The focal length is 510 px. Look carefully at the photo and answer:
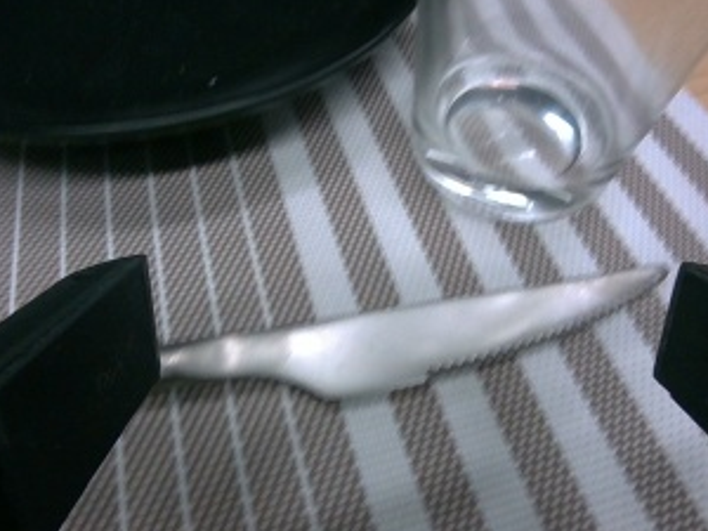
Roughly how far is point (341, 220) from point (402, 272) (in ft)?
0.080

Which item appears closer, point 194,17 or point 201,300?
point 201,300

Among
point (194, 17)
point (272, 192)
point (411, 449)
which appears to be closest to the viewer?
point (411, 449)

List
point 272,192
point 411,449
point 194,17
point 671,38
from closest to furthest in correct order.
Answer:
1. point 671,38
2. point 411,449
3. point 272,192
4. point 194,17

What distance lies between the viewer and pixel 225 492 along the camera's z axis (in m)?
0.111

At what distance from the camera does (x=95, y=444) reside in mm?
70

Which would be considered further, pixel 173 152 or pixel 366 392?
pixel 173 152

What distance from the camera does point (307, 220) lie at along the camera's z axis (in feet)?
0.491

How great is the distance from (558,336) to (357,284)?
5.4 cm

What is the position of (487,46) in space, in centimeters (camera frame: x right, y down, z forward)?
(2.8, -4.6, 10.5)

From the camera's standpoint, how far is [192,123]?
0.137m

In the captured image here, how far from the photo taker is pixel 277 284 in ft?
0.454

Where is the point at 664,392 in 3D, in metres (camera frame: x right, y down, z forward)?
(0.076, 0.031, 0.124)

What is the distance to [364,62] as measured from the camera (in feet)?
0.616

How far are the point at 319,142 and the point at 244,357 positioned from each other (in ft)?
0.254

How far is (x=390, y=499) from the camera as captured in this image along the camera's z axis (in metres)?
0.111

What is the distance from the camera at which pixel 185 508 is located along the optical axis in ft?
0.360

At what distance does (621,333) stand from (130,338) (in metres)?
0.117

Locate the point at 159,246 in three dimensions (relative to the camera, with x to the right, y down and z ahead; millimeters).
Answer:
(-55, -5, 144)

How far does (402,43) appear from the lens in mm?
194

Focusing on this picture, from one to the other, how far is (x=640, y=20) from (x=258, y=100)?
0.303 ft

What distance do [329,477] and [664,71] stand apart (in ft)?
0.361

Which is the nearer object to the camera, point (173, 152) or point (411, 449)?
point (411, 449)
